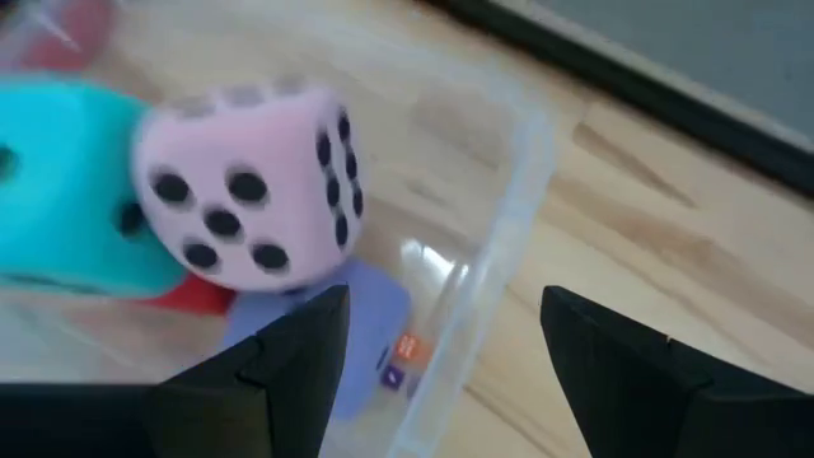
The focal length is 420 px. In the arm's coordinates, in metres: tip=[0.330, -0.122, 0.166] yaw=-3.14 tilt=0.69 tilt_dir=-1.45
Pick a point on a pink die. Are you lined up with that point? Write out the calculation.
Pink die: pixel (247, 166)
Where the gripper would land, going straight down: (448, 343)
Gap right in the image ≈ -0.075 m
Gap up in the image ≈ 0.057 m
Image right, in the arm's axes = (cos(yaw), sin(yaw)) = (cos(-3.14), sin(-3.14)) = (-1.000, -0.002)
Image up, in the arm's axes = (-sin(yaw), cos(yaw)) = (0.002, -1.000)
Move = gap right × image right + gap up × image up = -0.075 × (-1.000, -0.002) + 0.057 × (0.002, -1.000) = (0.075, -0.057) m
Goal = tip + move = (0.330, -0.122) + (0.075, -0.057) = (0.405, -0.179) m
Length of the move = √(0.075² + (-0.057)²) = 0.094 m
Lined up (within 0.02 m)? 0.094 ≥ 0.02, so no
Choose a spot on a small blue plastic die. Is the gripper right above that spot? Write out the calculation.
Small blue plastic die: pixel (80, 246)
Where the gripper would land, going straight down: (448, 343)
Gap right in the image ≈ -0.140 m
Gap up in the image ≈ 0.027 m
Image right, in the arm's axes = (cos(yaw), sin(yaw)) = (cos(-3.14), sin(-3.14)) = (-1.000, -0.002)
Image up, in the arm's axes = (-sin(yaw), cos(yaw)) = (0.002, -1.000)
Move = gap right × image right + gap up × image up = -0.140 × (-1.000, -0.002) + 0.027 × (0.002, -1.000) = (0.140, -0.027) m
Goal = tip + move = (0.330, -0.122) + (0.140, -0.027) = (0.470, -0.149) m
Length of the move = √(0.140² + (-0.027)²) = 0.143 m
Lined up (within 0.02 m)? 0.143 ≥ 0.02, so no
